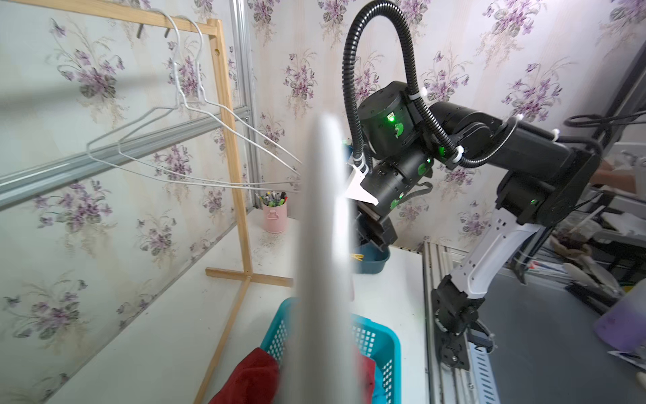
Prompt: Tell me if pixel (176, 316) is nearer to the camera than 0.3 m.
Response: no

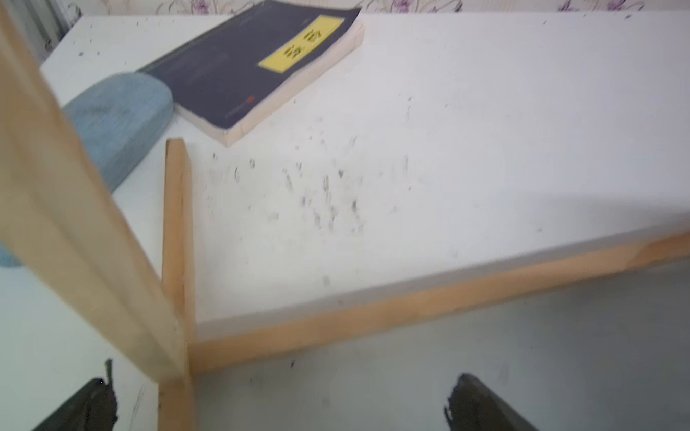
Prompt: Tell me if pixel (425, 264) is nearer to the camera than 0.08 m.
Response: no

